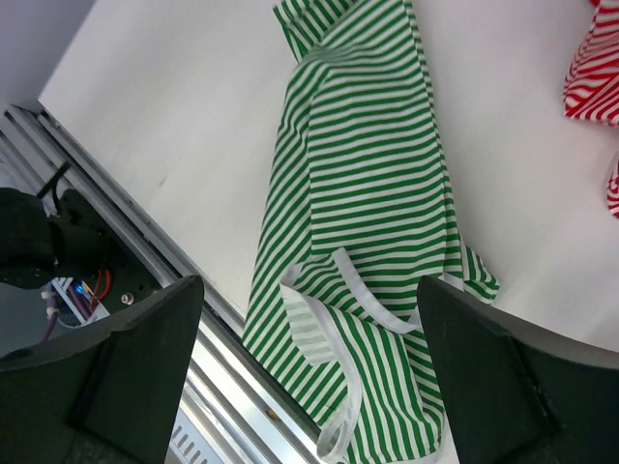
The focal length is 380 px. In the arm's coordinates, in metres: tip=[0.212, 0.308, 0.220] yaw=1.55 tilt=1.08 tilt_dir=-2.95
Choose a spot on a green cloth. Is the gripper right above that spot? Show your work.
Green cloth: at (360, 222)
Spot straight below the gripper: (391, 293)
Error right in the image ≈ -0.026 m
Error up in the image ≈ 0.063 m
Image right, in the arm's axes = (cos(yaw), sin(yaw)) = (cos(1.55), sin(1.55)) = (0.021, 1.000)
Image up, in the arm's axes = (-sin(yaw), cos(yaw)) = (-1.000, 0.021)
Move = error right × image right + error up × image up = -0.026 × (0.021, 1.000) + 0.063 × (-1.000, 0.021) = (-0.064, -0.025) m
Goal = tip + move = (0.212, 0.308) + (-0.064, -0.025) = (0.148, 0.283) m
Distance to move = √((-0.064)² + (-0.025)²) = 0.069 m
Lined up (within 0.02 m)? 0.069 ≥ 0.02, so no
